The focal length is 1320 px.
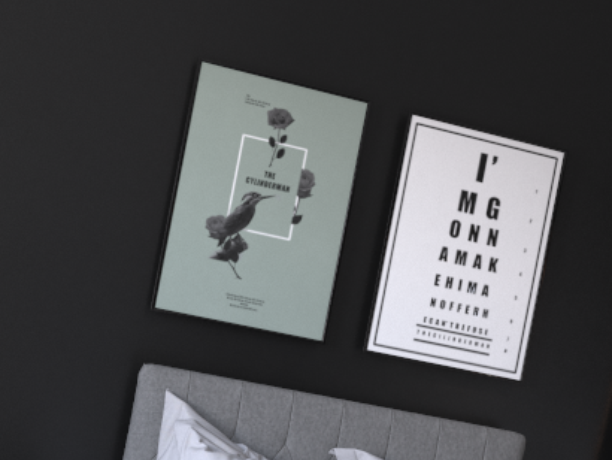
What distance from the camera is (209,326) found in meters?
5.65

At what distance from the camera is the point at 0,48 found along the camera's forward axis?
5408 millimetres

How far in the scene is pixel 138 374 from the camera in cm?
553

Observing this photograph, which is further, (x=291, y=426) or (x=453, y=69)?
(x=453, y=69)

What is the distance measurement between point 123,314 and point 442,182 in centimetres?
154

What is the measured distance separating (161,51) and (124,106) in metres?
0.28

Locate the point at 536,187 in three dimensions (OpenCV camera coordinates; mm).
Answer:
(1034, -184, 6118)

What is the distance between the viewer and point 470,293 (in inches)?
236

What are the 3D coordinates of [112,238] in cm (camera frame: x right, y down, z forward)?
(-81, 3, 553)

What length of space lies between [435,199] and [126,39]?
1520 millimetres

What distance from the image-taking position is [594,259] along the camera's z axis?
626 cm

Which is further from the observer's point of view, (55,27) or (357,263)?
(357,263)

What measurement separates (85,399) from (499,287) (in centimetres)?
193

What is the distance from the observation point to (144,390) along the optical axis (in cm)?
539

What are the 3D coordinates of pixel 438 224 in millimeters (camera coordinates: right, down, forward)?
(580, -18, 5952)

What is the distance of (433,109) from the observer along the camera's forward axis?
6.02 metres

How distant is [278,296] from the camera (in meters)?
5.70

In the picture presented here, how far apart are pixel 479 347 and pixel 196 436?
1487mm

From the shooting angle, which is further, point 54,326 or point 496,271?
point 496,271

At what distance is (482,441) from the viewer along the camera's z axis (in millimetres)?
5863

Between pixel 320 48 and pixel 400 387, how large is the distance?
5.01 ft
